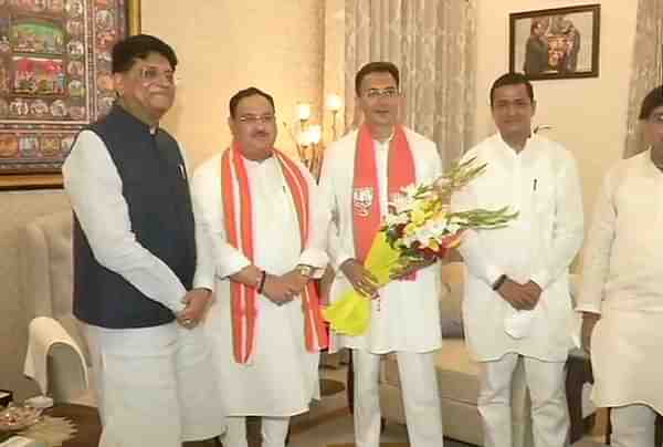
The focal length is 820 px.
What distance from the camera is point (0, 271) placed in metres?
3.93

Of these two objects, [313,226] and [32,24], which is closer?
[313,226]

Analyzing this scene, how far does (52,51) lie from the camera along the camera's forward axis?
13.2 ft

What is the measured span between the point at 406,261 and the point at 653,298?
878 millimetres

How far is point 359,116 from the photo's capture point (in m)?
5.37

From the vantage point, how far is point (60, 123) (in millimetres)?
4125

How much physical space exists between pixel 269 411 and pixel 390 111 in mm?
1299

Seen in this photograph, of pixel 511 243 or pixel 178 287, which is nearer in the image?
pixel 178 287

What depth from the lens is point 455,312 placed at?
4.20 meters

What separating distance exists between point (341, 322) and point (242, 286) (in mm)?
419

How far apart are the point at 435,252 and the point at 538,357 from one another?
60 centimetres

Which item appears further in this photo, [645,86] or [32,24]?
[645,86]

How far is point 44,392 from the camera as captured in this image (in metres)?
3.32

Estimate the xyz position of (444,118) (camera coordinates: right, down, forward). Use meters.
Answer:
(0.83, -0.76, 5.97)

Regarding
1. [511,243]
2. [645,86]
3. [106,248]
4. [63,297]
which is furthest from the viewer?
[645,86]

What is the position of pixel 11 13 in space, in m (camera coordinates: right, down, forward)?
(-1.50, -0.98, 3.82)

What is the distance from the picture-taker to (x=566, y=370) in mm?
3447

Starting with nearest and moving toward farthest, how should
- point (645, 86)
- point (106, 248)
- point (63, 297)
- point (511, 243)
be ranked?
point (106, 248)
point (511, 243)
point (63, 297)
point (645, 86)

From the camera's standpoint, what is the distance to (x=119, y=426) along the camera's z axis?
2.56 metres

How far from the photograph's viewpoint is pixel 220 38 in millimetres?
5078

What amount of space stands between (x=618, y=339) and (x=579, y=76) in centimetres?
311

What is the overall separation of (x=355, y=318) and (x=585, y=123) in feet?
10.1

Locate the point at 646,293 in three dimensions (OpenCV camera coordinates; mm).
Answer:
(1089, 242, 2818)
